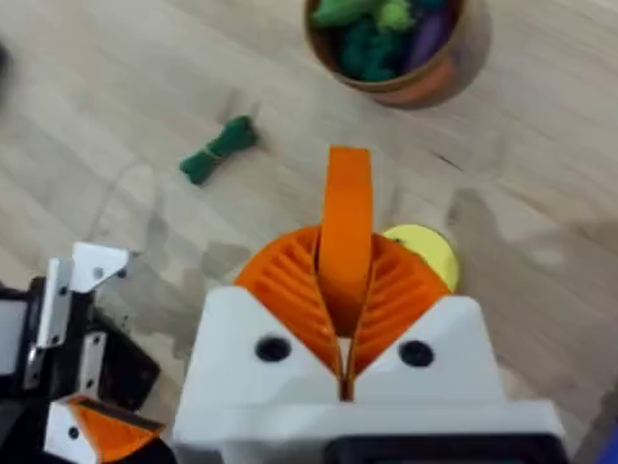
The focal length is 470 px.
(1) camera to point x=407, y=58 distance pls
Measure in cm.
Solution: 44.4 centimeters
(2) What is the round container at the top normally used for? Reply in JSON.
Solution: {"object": "round container", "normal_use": "holding small items"}
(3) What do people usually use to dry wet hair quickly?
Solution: A hair dryer
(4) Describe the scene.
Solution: A gripper with orange fingers and white mounts reaches over a light wooden surface, with an orange block between its fingers. A small dark green bundle and a round yellow item lie nearby, and a round container of green and purple items sits at the top. Part of another mechanical device with white and orange parts is at the lower left.
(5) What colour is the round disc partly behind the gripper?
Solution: The round disc is yellow.
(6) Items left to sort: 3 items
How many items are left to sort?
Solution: 3 items
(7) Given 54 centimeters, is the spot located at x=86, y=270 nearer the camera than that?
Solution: Yes
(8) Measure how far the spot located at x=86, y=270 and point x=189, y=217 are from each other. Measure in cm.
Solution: 19.0 centimeters
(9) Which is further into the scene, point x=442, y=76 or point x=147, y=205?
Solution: Point x=147, y=205
